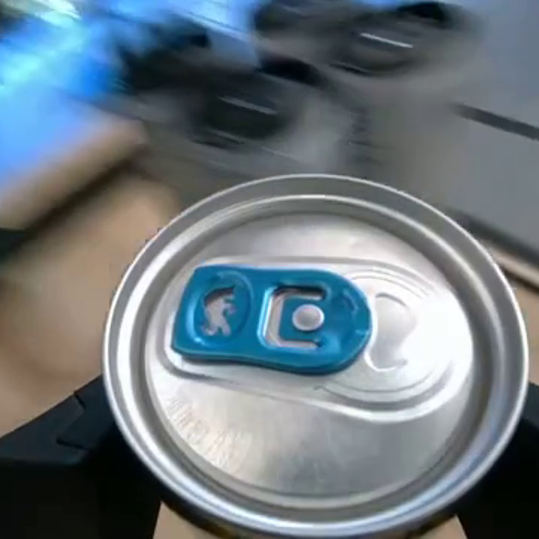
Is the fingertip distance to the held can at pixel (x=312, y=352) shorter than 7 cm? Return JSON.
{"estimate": true}
